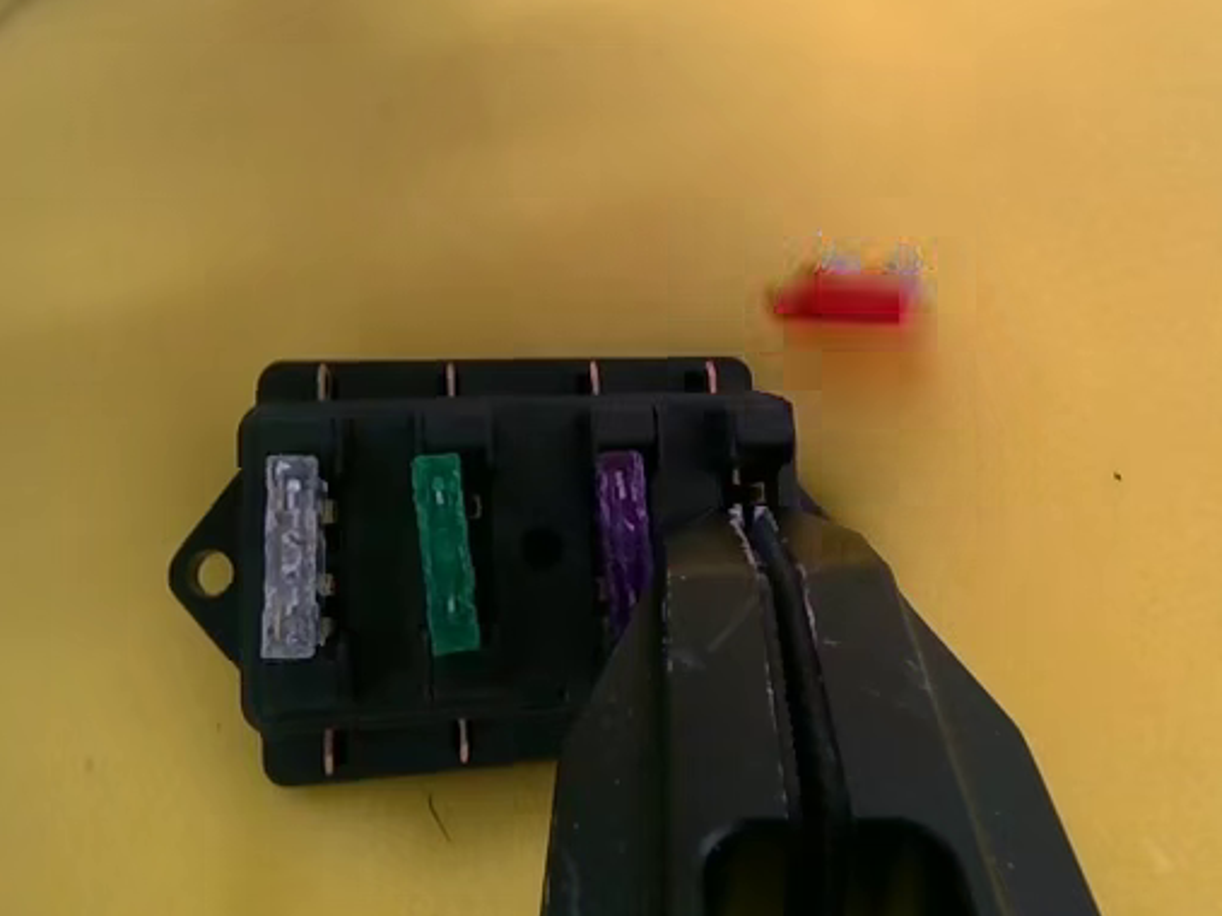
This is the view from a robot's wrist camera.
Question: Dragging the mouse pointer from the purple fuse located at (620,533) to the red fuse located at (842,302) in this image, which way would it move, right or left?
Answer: right

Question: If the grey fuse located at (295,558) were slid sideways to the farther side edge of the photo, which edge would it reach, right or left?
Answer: right

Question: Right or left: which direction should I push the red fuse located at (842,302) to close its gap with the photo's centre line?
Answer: left

